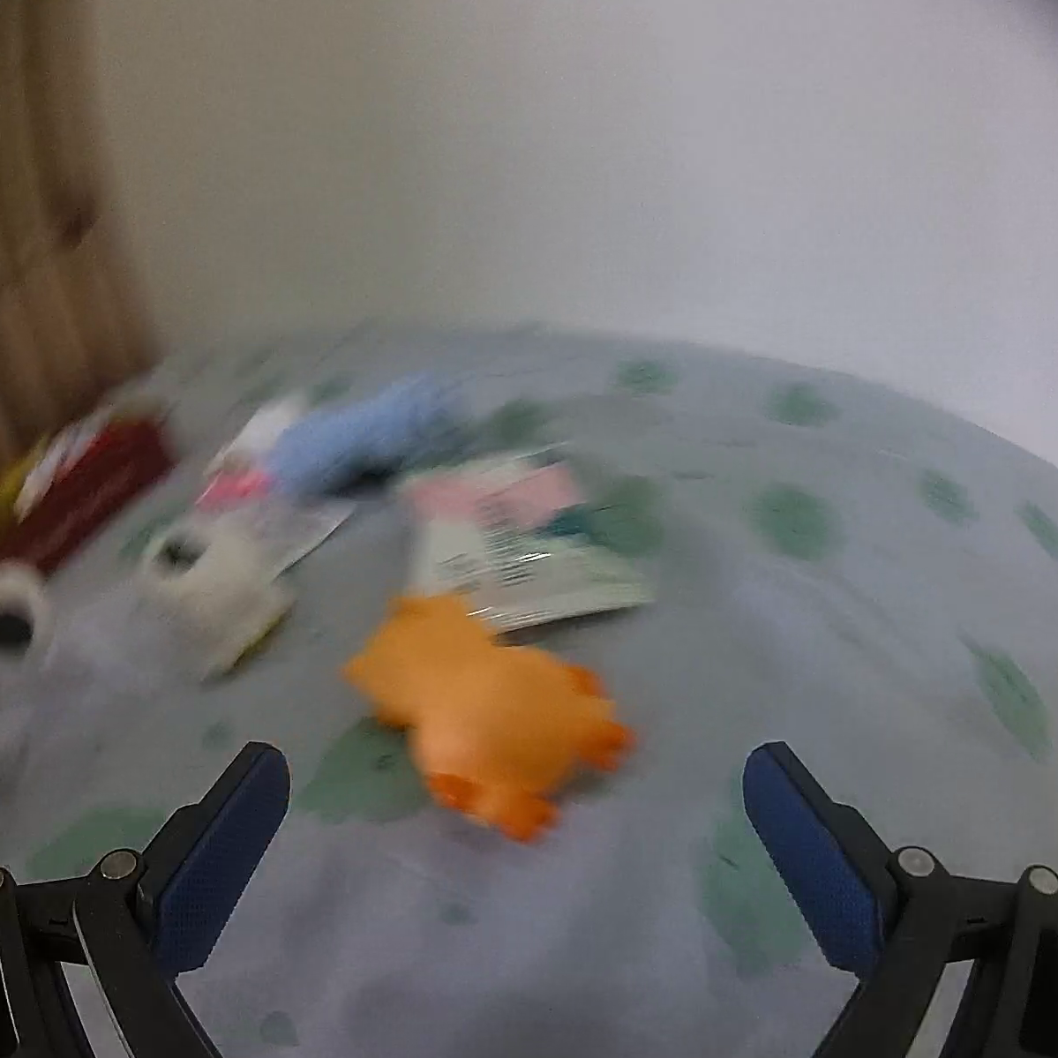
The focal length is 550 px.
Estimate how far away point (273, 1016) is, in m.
0.108
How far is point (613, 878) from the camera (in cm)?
14.0
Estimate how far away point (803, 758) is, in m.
0.160
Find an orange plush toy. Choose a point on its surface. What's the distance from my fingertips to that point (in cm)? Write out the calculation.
Where the fingertips would meet: pixel (520, 738), depth: about 12.9 cm
Orange plush toy: pixel (501, 724), depth: about 14.1 cm
Forward = object depth - fingertip depth = 14.1 - 12.9 = 1.2 cm
Right of the fingertips: about -0.5 cm
Down from the fingertips: about -0.1 cm
Distance = sqrt(forward^2 + right^2 + down^2) = sqrt(1.2^2 + (-0.5)^2 + (-0.1)^2) = 1.3 cm
